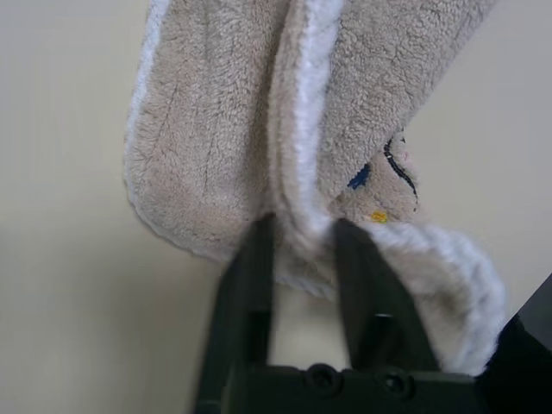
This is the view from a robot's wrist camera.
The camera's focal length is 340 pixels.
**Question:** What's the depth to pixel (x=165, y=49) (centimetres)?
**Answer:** 13 centimetres

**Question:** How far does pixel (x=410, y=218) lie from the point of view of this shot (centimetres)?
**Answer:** 13 centimetres

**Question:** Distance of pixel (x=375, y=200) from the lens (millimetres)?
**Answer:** 132 millimetres

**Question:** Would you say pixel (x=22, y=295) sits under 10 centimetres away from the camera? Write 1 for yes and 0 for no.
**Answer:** 0

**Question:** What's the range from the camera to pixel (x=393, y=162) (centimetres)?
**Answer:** 13 centimetres

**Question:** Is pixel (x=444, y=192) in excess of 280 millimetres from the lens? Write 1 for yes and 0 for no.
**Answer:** 0

